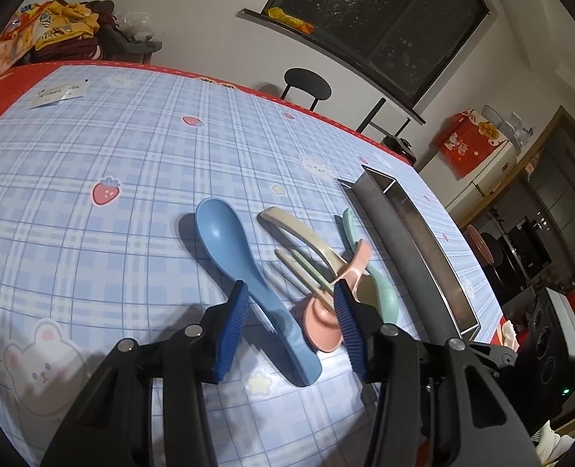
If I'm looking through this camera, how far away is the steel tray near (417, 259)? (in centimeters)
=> About 24 centimeters.
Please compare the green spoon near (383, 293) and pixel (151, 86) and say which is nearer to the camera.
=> The green spoon near (383, 293).
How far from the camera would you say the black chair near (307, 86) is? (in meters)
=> About 0.96 meters.
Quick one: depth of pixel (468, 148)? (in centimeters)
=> About 139 centimeters.
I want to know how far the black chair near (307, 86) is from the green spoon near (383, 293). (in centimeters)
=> About 108 centimeters.
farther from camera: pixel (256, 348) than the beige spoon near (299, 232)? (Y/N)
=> N.
